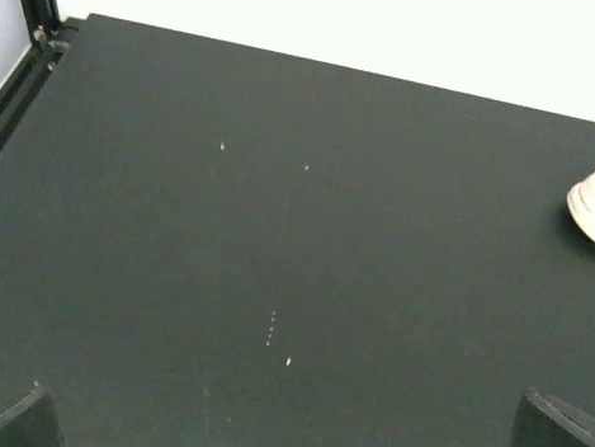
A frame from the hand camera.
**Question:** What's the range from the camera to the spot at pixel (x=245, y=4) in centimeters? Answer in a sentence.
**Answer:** The depth at the spot at pixel (x=245, y=4) is 58.2 centimetres.

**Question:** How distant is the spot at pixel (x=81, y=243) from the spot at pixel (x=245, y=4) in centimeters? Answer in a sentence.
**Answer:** A string stretched from the spot at pixel (x=245, y=4) to the spot at pixel (x=81, y=243) would measure 34.4 centimetres.

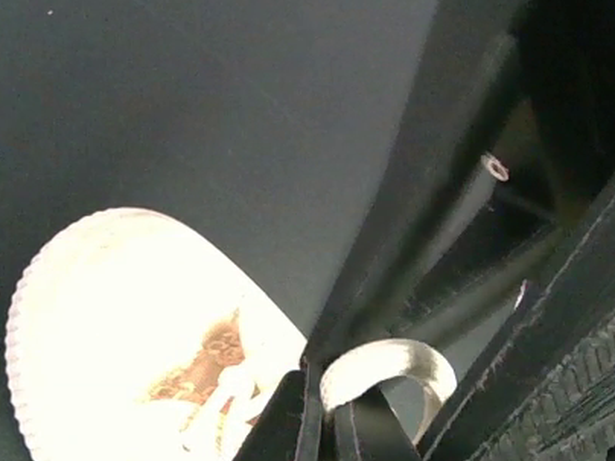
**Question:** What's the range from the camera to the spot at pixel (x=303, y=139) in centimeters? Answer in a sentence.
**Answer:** The depth at the spot at pixel (x=303, y=139) is 33.9 centimetres.

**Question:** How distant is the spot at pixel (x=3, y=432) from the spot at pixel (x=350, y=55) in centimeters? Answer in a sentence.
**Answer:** A string stretched from the spot at pixel (x=350, y=55) to the spot at pixel (x=3, y=432) would measure 28.5 centimetres.

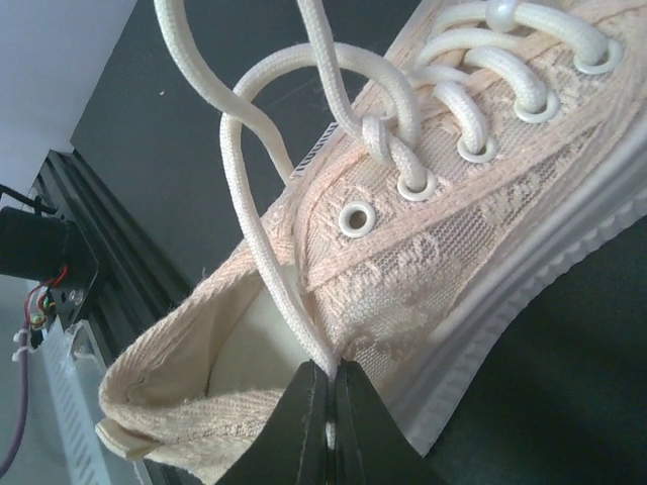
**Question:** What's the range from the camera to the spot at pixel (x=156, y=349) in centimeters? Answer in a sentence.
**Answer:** The depth at the spot at pixel (x=156, y=349) is 11.0 centimetres.

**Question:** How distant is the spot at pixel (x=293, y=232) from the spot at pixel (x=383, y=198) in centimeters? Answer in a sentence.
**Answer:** A string stretched from the spot at pixel (x=383, y=198) to the spot at pixel (x=293, y=232) would measure 2.5 centimetres.

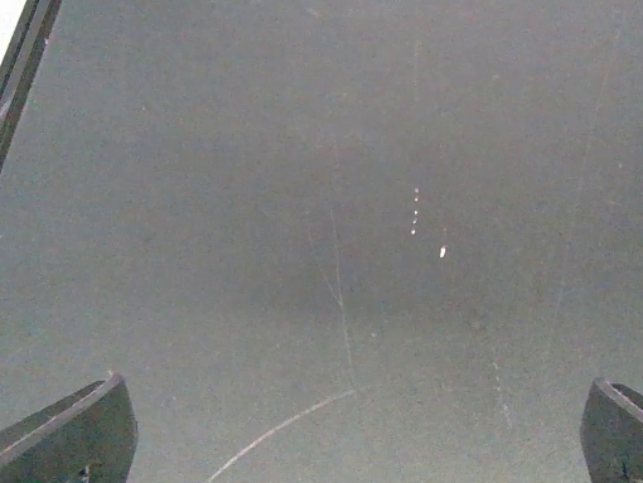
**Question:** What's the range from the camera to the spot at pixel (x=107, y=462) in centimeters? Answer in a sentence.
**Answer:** The depth at the spot at pixel (x=107, y=462) is 8.9 centimetres.

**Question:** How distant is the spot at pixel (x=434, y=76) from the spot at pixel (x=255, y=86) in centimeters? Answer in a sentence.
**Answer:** A string stretched from the spot at pixel (x=255, y=86) to the spot at pixel (x=434, y=76) would measure 12.0 centimetres.

